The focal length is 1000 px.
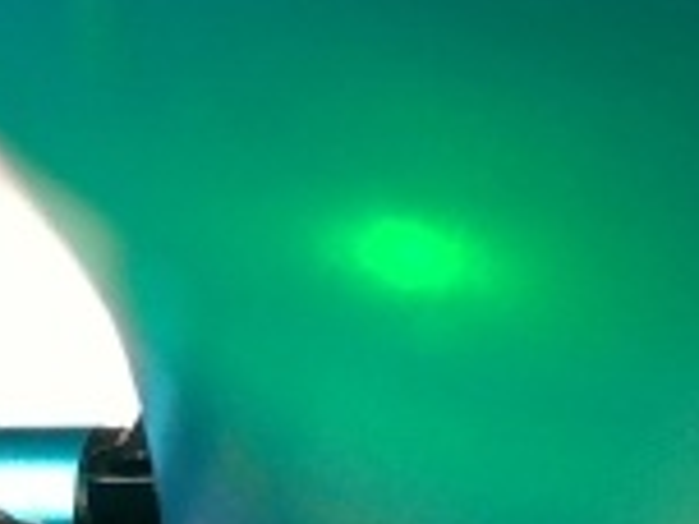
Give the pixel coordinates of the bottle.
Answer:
(586,227)

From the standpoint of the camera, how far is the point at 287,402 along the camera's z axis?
0.054m

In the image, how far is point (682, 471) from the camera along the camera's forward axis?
0.051 metres

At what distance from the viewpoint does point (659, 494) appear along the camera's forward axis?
0.051 meters

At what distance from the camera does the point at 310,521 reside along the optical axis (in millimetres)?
57

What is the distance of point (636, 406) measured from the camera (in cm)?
4.9

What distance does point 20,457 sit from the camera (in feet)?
0.282

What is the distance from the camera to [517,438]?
0.051m

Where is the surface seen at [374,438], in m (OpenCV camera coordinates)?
(0.001, 0.010, 0.053)

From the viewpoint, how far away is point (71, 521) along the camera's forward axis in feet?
0.265
